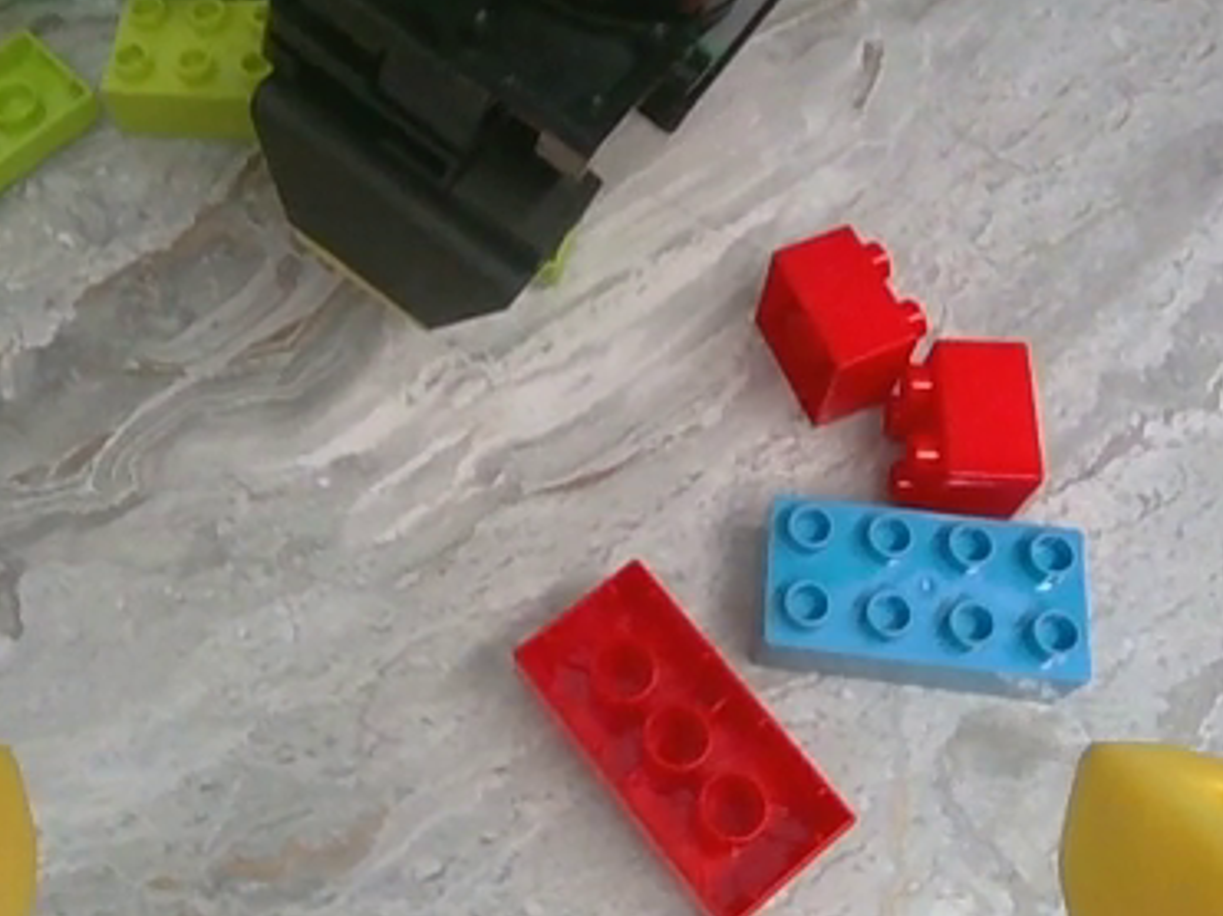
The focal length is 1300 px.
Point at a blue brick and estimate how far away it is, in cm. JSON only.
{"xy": [924, 594], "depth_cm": 25.8}
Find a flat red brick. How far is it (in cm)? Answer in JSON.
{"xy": [684, 743], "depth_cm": 24.8}
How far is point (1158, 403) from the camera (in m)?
0.30
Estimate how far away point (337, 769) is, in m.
0.26
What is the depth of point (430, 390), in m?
0.30
